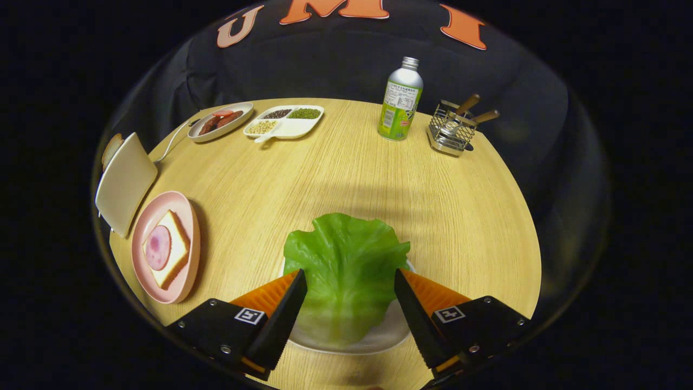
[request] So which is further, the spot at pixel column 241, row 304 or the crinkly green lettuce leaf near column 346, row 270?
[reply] The crinkly green lettuce leaf near column 346, row 270.
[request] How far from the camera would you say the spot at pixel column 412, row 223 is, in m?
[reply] Roughly 0.217 m.
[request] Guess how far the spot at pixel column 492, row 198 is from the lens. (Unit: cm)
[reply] Roughly 25.8 cm.
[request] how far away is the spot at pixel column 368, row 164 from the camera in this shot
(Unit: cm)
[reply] Roughly 27.6 cm.
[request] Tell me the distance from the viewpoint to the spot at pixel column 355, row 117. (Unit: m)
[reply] Roughly 0.371 m.
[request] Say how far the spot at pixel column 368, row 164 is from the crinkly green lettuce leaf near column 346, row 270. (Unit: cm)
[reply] Roughly 19.2 cm.
